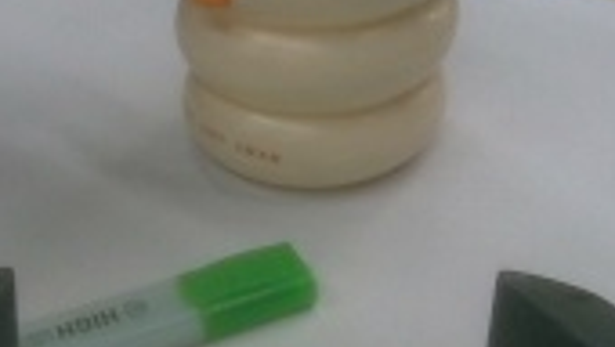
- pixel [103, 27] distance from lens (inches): 16.2
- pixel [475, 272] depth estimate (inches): 10.7
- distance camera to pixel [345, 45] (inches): 10.5
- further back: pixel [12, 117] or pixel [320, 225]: pixel [12, 117]
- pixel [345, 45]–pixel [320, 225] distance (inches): 2.5
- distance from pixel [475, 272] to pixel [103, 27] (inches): 9.5
